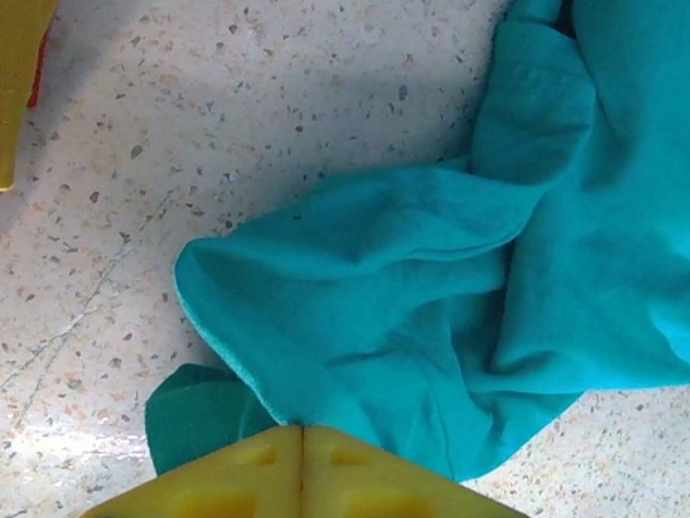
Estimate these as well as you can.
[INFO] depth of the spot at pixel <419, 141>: 0.215 meters.
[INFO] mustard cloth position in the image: Not in view.
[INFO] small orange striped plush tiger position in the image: Small orange striped plush tiger not visible.
